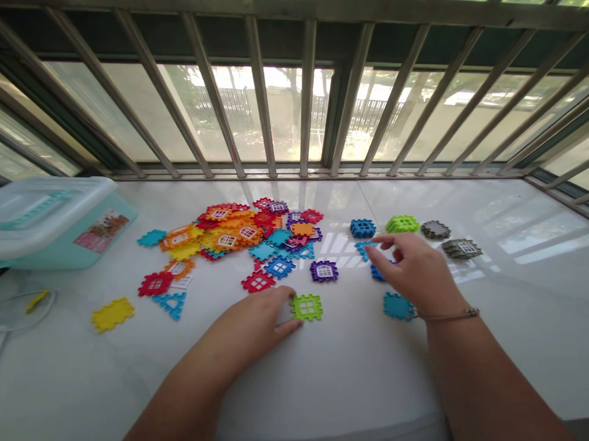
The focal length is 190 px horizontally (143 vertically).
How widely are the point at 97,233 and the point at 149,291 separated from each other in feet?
0.65

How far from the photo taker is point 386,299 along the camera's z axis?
0.33 m

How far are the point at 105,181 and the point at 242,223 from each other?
30.0 cm

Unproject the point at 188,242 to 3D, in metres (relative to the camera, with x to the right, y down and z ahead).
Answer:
(-0.224, 0.063, 0.417)

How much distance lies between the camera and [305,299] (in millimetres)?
339

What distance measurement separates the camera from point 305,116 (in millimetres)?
452

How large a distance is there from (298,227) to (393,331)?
30.2cm

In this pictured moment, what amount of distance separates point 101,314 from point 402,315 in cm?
51.4

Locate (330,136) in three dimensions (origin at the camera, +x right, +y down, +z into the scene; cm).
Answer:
(10.6, -32.6, 56.0)

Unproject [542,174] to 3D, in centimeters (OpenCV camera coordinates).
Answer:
(87.8, -21.7, 62.2)

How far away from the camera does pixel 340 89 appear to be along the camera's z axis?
1.495 feet

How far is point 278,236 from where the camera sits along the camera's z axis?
0.44 metres

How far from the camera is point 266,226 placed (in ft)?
1.50

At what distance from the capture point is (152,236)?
1.479 ft

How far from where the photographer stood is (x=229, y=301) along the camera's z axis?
0.34 metres

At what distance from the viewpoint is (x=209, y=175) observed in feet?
2.01
